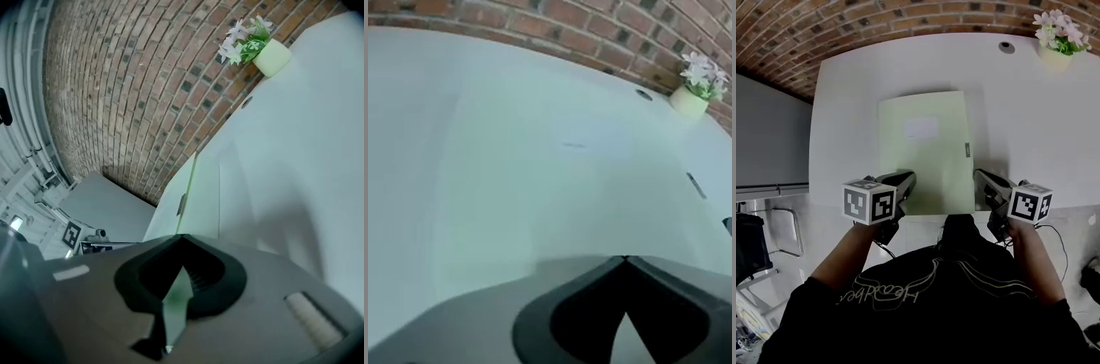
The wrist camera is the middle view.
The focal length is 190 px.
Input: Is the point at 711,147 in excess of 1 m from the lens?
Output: No
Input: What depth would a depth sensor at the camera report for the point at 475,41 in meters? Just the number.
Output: 0.384
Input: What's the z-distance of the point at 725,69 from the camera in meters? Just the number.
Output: 0.468
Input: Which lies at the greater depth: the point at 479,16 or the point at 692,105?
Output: point at 692,105
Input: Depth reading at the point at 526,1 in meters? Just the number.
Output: 0.352
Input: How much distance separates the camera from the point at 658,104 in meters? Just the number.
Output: 0.471
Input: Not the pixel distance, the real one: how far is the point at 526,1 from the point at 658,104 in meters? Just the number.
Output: 0.440
